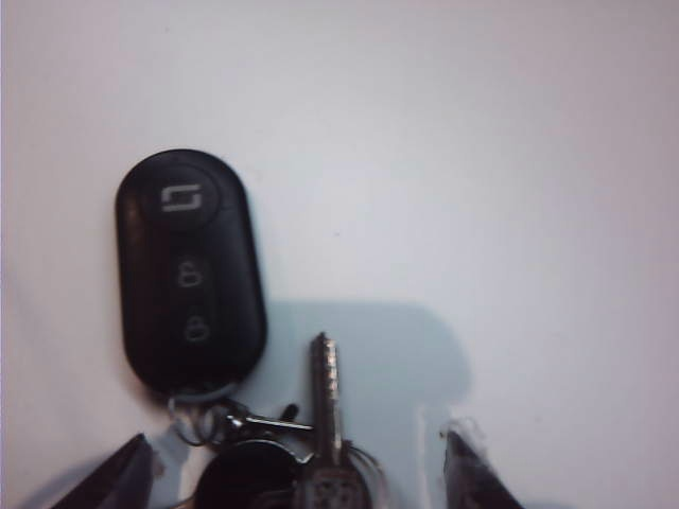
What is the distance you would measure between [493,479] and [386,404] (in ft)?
0.17

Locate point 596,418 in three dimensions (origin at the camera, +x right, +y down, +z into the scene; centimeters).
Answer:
(7.1, 4.7, 13.8)

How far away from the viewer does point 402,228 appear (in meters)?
0.15

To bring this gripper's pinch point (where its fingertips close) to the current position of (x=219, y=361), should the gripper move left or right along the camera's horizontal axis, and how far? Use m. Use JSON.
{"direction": "left", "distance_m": 0.022}

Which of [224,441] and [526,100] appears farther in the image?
[526,100]

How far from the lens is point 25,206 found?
13.8cm

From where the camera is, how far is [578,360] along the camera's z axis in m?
0.14

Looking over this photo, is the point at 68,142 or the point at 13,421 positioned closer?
the point at 13,421

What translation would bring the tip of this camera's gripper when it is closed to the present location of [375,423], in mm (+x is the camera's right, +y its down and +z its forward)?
(17, 9, 34)

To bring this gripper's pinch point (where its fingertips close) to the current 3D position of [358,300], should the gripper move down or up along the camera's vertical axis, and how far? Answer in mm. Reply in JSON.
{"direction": "up", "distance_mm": 23}

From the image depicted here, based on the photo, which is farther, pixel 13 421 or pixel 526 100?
pixel 526 100

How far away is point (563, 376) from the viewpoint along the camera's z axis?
0.14 metres

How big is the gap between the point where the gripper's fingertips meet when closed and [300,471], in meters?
0.02

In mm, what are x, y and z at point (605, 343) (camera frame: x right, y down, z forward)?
(78, 27, 146)

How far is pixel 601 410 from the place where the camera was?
0.14 meters

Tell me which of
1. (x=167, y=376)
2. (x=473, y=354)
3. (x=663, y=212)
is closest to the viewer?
(x=167, y=376)

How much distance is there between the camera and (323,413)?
4.91 inches

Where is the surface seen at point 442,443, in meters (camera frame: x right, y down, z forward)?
(0.026, 0.051, 0.130)

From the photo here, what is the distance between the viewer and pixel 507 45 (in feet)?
0.60

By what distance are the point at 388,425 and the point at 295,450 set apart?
0.084ft

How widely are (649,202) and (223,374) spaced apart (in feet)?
0.49

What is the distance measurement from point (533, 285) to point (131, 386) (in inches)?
4.67

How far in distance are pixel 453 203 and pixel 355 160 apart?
0.114 ft

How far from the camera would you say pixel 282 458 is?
116 mm

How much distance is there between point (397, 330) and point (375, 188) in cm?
4.6

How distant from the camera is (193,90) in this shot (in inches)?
6.27

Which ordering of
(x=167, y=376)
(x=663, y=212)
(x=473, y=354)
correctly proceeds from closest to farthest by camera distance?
(x=167, y=376), (x=473, y=354), (x=663, y=212)
